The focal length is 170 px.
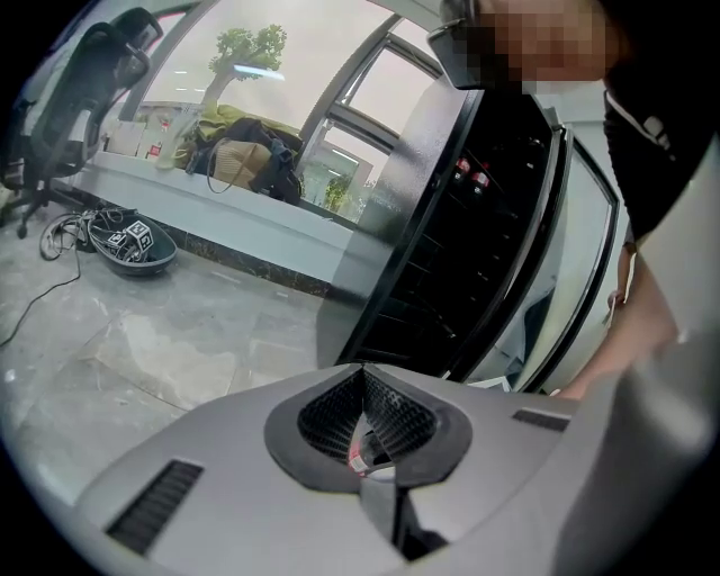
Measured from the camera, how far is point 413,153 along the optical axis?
331 millimetres

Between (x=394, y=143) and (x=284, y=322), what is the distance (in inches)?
46.59

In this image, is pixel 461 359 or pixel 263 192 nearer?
pixel 461 359

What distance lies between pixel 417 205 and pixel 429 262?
40.7 centimetres

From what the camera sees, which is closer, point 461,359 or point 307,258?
point 461,359

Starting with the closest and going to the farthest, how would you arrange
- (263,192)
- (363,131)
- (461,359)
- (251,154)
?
(461,359), (251,154), (263,192), (363,131)

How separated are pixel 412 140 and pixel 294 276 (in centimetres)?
74.6

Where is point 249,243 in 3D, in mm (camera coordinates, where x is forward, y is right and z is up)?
(706, -526, 199)

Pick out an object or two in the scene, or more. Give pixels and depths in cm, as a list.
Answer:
- fridge (474, 224): 48.8 cm

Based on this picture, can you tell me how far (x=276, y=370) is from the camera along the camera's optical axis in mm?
404

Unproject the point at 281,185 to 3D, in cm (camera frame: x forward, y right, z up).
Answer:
(71.4, -38.4, 49.2)

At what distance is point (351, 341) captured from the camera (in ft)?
1.09

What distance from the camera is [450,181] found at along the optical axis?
1.492 feet

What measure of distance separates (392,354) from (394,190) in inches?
16.66

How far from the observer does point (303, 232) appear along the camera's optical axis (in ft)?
2.45

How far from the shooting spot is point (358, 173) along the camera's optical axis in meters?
0.95

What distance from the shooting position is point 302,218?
0.72m

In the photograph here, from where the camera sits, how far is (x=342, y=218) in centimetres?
103.1
